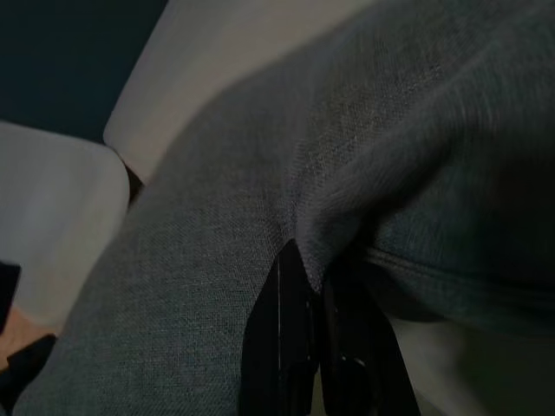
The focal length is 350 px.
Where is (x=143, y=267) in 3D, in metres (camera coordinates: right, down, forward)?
(-0.049, 0.023, 0.128)

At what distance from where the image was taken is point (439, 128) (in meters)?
0.072

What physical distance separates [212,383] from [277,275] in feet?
0.123

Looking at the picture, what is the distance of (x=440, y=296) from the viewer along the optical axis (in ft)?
0.285

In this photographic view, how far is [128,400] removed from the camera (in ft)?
0.344

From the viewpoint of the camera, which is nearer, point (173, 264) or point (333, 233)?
point (333, 233)

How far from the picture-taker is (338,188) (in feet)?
0.276

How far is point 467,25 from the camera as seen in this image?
0.269 ft

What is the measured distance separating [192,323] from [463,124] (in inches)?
3.56

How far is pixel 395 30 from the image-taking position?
9.6 cm

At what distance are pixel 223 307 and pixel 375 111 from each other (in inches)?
2.77

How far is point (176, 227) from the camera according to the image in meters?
0.131

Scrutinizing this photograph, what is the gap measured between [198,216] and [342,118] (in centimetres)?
6.5

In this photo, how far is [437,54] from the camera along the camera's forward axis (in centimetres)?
8.3

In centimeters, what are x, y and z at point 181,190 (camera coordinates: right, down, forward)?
(-3.9, -0.6, 14.3)

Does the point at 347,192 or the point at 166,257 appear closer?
the point at 347,192

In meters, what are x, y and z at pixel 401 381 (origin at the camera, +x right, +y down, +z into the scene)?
(0.023, 0.034, 0.066)

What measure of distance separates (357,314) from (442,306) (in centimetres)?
2.7

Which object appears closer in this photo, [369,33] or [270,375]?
[270,375]

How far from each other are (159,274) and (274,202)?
4.8 centimetres

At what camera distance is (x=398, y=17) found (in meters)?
0.099
